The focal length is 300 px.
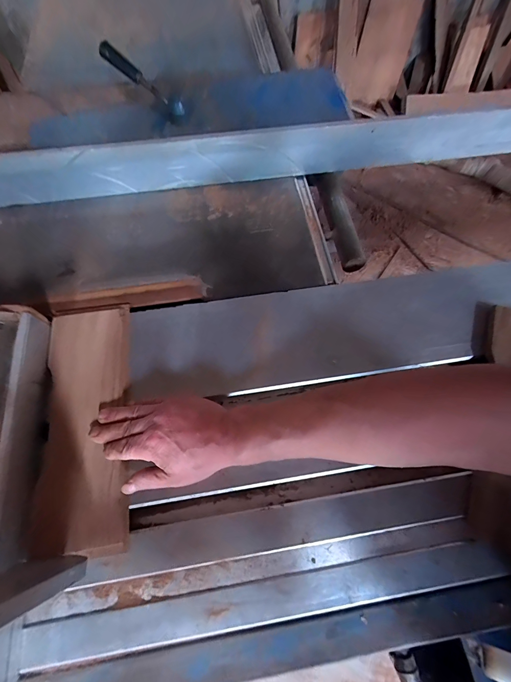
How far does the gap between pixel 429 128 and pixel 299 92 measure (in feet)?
0.748

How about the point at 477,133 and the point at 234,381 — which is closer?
the point at 234,381

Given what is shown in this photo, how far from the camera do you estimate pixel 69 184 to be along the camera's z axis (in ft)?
1.581

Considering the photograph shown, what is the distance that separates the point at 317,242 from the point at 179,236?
0.221 meters

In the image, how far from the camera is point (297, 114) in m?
0.538

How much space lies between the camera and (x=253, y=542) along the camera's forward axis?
0.319m

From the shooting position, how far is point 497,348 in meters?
0.406

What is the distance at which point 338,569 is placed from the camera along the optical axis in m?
0.310

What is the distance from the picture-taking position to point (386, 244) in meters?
1.569

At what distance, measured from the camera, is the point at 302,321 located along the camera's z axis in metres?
0.415

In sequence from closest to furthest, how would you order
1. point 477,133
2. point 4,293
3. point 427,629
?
point 427,629
point 4,293
point 477,133

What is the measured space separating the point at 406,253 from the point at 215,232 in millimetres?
1358

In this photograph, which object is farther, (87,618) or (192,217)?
(192,217)

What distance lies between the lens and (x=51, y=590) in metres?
0.220

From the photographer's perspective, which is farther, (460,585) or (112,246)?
(112,246)

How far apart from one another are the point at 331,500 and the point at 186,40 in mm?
923

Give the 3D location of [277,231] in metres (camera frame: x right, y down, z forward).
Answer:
(0.036, -0.175, 0.477)

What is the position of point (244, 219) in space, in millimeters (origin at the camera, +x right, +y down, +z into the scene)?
(-18, -201, 489)

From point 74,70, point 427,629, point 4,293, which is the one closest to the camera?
point 427,629

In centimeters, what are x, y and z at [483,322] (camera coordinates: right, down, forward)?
(32.2, -2.6, 42.0)

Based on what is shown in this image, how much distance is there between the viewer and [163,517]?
0.344 m

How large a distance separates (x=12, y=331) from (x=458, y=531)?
551 millimetres

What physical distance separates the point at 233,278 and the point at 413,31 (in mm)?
1701
